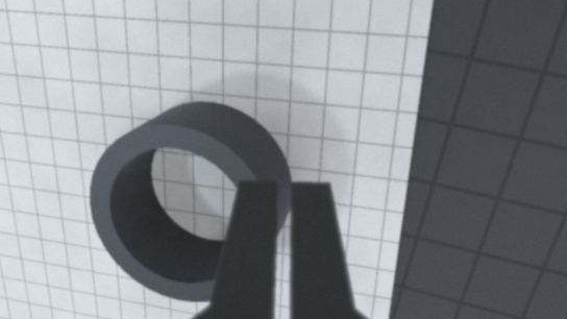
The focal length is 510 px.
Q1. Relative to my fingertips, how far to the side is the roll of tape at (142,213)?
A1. left: 0.083 metres

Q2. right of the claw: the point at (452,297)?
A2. yes

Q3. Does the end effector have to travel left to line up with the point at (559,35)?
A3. no

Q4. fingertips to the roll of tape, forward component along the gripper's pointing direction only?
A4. 0.131 metres

